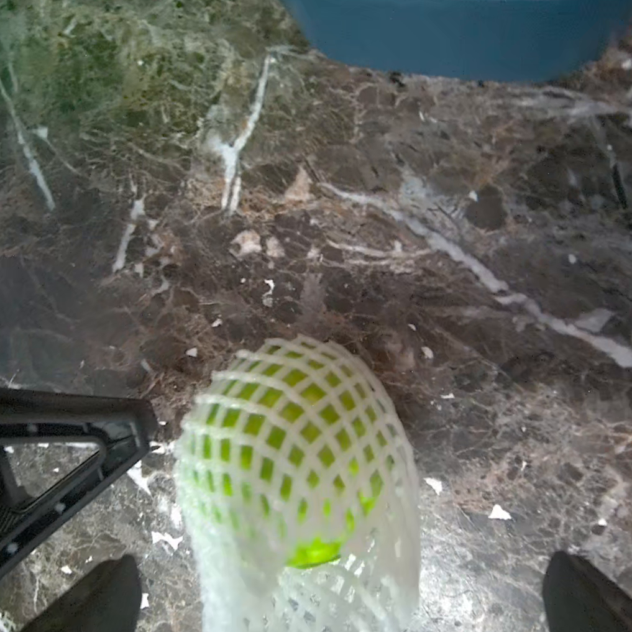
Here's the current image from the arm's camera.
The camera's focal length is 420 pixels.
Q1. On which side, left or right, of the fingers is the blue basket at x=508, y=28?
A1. Right.

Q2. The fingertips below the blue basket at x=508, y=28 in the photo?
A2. Yes.

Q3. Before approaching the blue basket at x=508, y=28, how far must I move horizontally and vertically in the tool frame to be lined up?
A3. Right 5.2 cm, up 11.1 cm.

